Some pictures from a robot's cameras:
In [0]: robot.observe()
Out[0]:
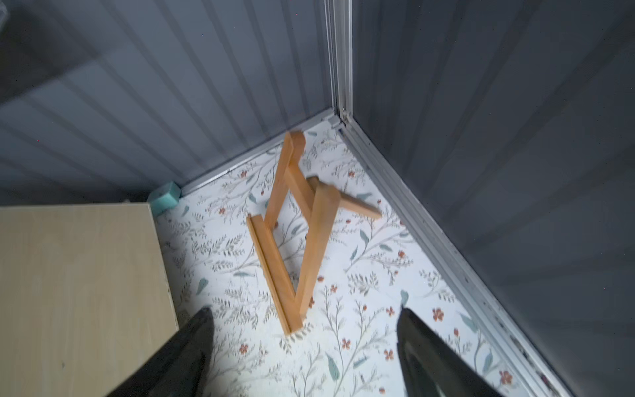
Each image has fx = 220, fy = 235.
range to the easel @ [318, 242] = 22.2 cm
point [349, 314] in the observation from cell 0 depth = 35.7 cm
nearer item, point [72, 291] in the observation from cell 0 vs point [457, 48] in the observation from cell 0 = point [457, 48] in the observation from cell 0
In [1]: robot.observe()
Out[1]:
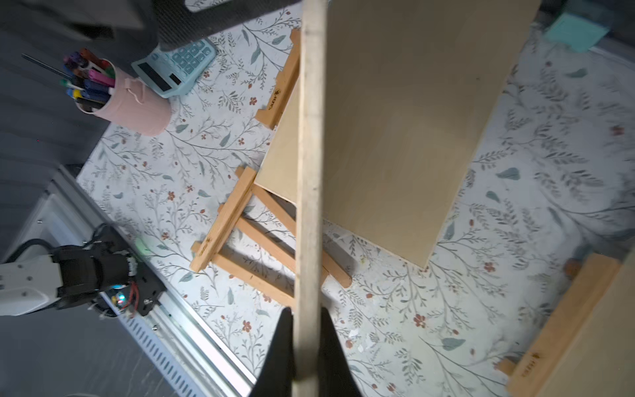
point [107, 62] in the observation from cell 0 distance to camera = 31.7 cm
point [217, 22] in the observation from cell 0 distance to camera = 34.0 cm
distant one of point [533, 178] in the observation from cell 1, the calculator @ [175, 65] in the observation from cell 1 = the calculator @ [175, 65] in the observation from cell 1
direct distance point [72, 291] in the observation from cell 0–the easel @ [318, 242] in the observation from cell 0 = 32.2 cm
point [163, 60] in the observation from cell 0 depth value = 34.4 cm
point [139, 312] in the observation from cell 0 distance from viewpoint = 30.6 cm
